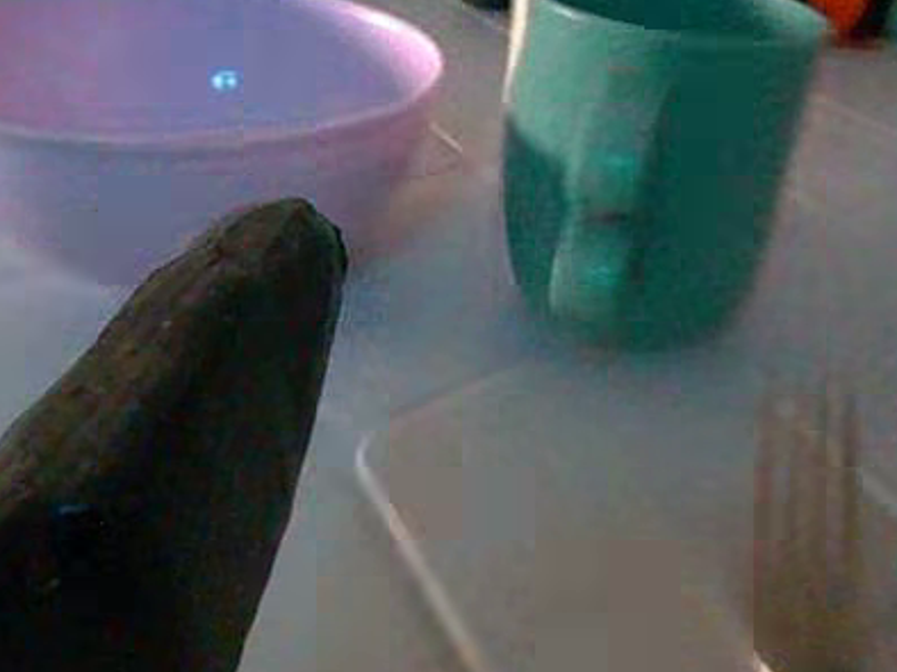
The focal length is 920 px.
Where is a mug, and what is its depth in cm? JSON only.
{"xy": [652, 142], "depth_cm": 21.2}
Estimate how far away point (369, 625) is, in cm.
17.0
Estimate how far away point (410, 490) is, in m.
0.201
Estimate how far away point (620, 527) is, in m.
0.199
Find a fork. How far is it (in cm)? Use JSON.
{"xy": [807, 556], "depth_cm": 19.5}
